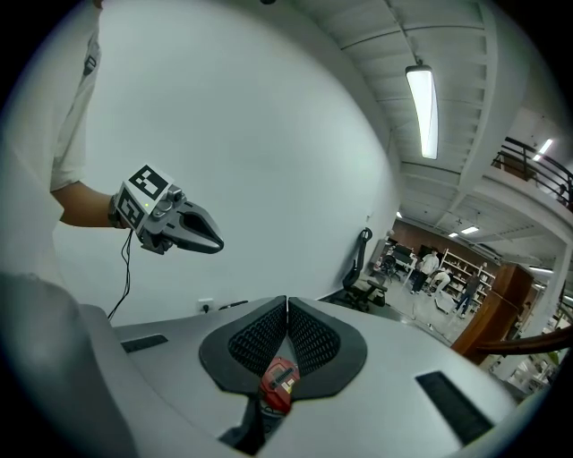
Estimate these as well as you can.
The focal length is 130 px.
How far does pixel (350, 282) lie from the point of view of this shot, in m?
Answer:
1.51 metres
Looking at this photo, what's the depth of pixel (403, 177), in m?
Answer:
2.25 metres
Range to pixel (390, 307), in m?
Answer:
1.95 metres
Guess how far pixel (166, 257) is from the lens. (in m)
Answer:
0.52 metres
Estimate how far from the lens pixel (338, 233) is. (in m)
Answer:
1.32 metres
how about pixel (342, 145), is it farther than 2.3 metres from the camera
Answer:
no
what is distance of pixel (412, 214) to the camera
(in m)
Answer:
4.13 metres
